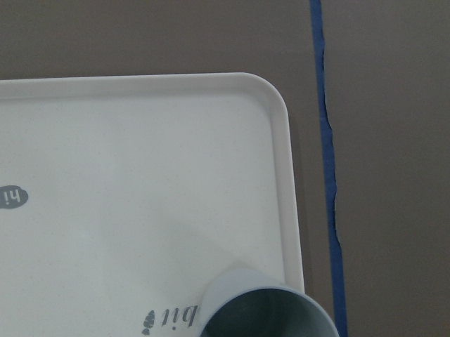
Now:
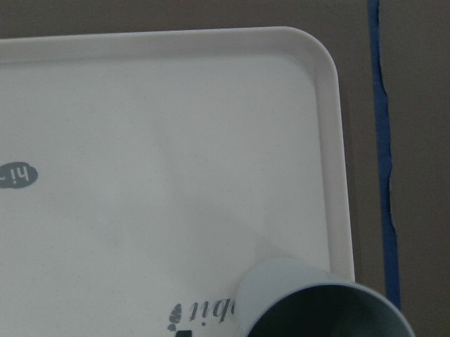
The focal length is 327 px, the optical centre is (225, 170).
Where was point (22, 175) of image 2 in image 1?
[14, 197]
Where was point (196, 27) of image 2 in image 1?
[169, 71]
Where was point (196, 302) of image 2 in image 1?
[167, 309]
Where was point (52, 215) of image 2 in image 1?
[40, 232]
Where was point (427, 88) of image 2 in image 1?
[365, 123]
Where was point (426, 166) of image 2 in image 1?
[365, 188]
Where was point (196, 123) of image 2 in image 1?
[169, 152]
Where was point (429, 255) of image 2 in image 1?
[369, 265]
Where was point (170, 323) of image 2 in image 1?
[144, 328]
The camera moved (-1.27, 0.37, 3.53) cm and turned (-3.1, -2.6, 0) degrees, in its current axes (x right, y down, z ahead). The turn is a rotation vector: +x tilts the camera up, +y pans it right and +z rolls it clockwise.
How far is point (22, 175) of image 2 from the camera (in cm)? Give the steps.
Match in image 1: (14, 197)
Lens distortion: small
With the camera's turn undone = (14, 197) rotated by (3.1, 2.6, 0) degrees = (35, 179)
Parallax in x = 35 − 22 = 13 px
Pixels from centre = 35 − 225 = -190 px
Depth = (focal length × move right − pixels from centre × move ahead) / parallax = (327 × (-1.27) − (-190) × 3.53) / 13 = (-415.29 − (-670.7)) / 13 = 255.41 / 13 = 19.6 cm
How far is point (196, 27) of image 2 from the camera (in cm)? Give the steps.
Match in image 1: (169, 71)
Lens distortion: small
With the camera's turn undone = (169, 71) rotated by (3.1, 2.6, 0) degrees = (183, 52)
Parallax in y = 52 − 27 = 25 px
Pixels from centre = 52 − 170 = -118 px
Depth = (focal length × move down − pixels from centre × move ahead) / parallax = (327 × 0.37 − (-118) × 3.53) / 25 = (120.99 − (-416.54)) / 25 = 537.53 / 25 = 21.5 cm
